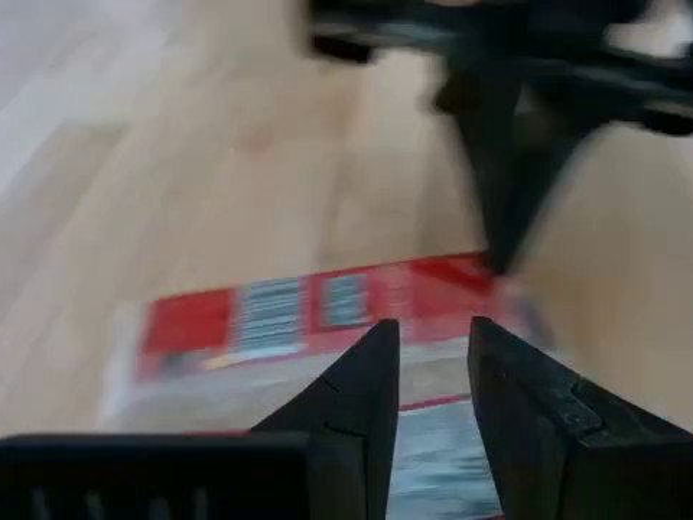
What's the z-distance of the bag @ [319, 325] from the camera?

19.3 cm

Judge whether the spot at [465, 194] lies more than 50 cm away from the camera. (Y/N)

N

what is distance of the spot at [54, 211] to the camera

27.2 cm

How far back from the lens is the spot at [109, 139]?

30.7 cm

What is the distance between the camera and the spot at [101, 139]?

30.7 cm

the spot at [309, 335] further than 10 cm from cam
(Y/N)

Y

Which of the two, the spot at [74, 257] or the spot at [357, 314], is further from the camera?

the spot at [74, 257]

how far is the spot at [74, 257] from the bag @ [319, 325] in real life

14.2 cm

